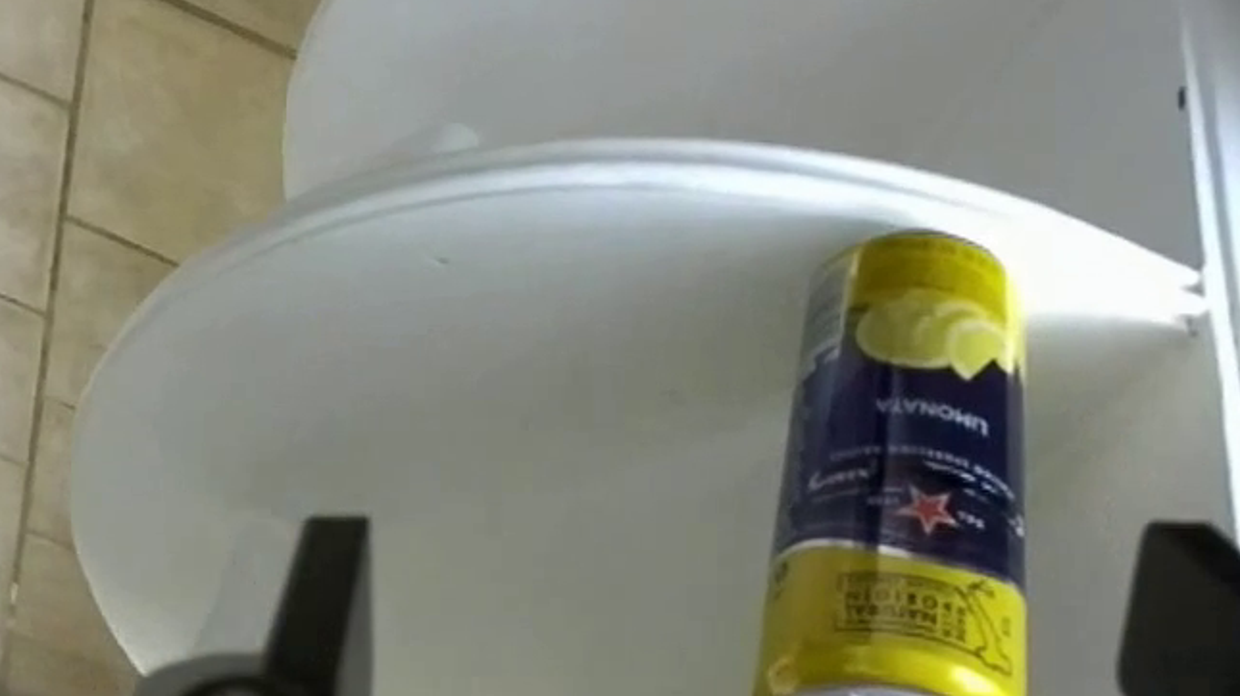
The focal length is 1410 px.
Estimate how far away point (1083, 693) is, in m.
0.37
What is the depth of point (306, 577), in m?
0.14
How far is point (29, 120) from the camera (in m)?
1.34
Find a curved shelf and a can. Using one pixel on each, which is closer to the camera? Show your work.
Curved shelf: pixel (473, 433), depth ≈ 48.7 cm
Can: pixel (900, 512), depth ≈ 31.0 cm
Compare the depths: 31.0 < 48.7
Closer: can
